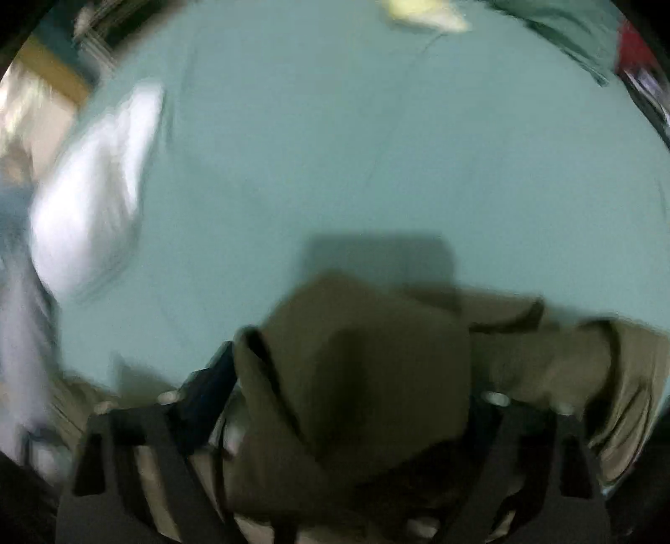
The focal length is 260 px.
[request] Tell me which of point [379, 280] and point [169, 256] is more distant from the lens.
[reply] Point [169, 256]
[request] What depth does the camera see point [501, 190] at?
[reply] About 0.13 m
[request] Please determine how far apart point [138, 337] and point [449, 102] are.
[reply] About 0.29 m
